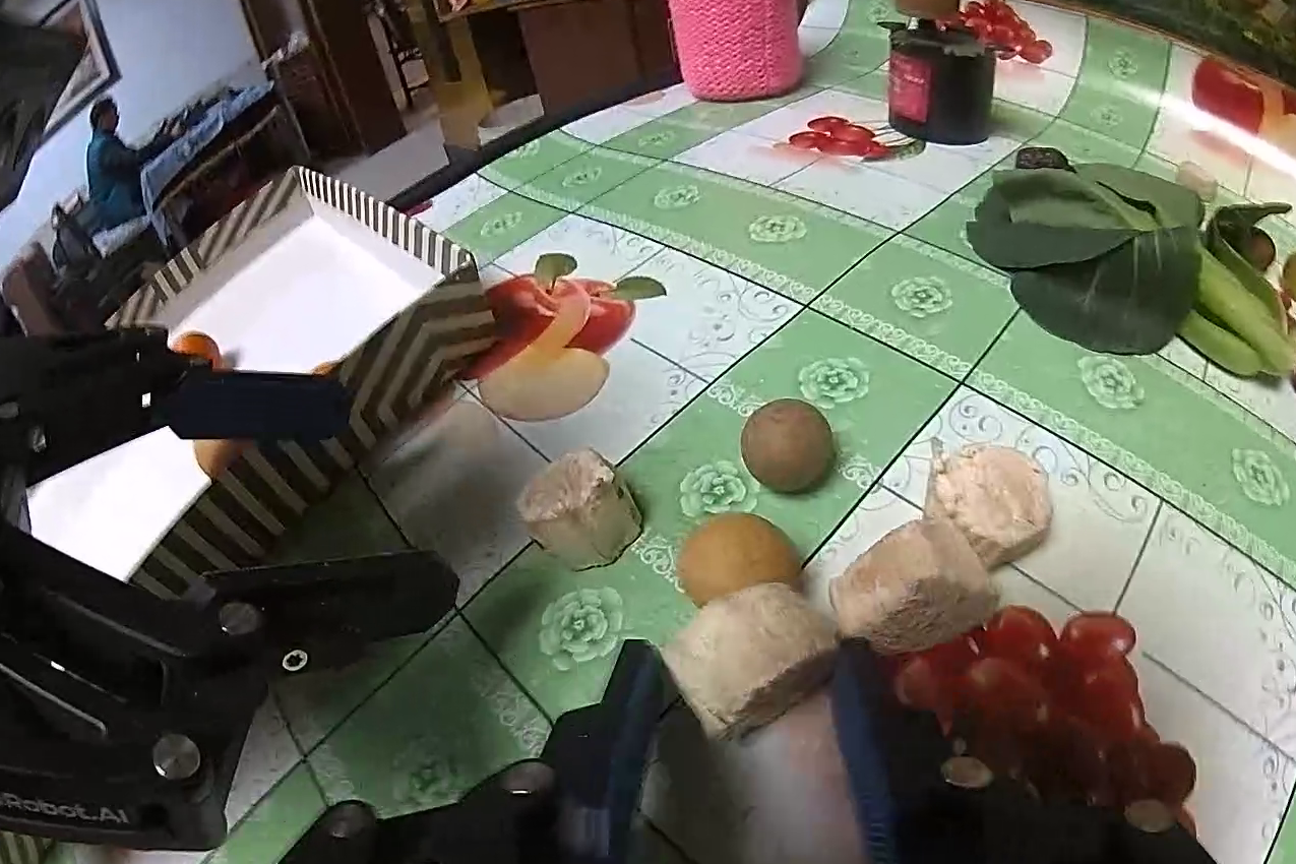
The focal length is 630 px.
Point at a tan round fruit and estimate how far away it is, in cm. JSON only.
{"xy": [733, 552], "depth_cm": 12.5}
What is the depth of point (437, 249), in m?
0.193
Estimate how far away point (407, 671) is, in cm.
13.6
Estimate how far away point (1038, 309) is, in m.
0.186
